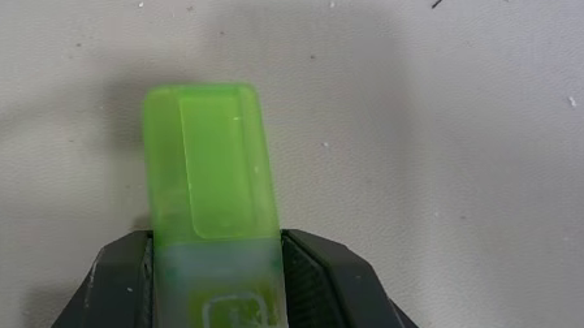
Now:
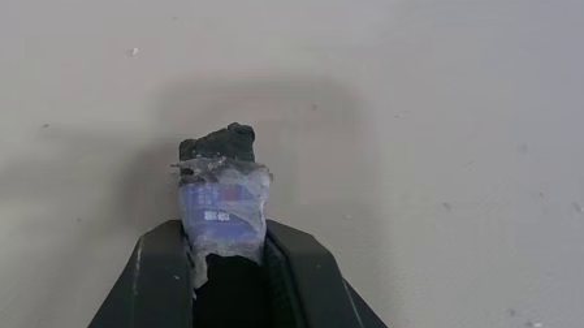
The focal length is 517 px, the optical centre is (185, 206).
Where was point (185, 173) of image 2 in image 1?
moved
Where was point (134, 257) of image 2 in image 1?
on the gripper
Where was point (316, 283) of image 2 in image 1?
on the gripper
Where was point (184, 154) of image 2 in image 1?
moved
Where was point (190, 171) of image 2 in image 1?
moved
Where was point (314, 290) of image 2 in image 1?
on the gripper
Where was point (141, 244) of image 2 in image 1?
on the gripper
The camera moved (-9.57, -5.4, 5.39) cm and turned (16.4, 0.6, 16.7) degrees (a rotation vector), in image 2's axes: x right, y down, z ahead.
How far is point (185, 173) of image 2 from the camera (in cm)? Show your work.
In image 1: it moved, so can't triangulate
Estimated depth ≈ 9.4 cm
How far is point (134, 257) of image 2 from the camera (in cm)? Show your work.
In image 1: it moves with the camera, so can't triangulate
Estimated depth ≈ 8.0 cm
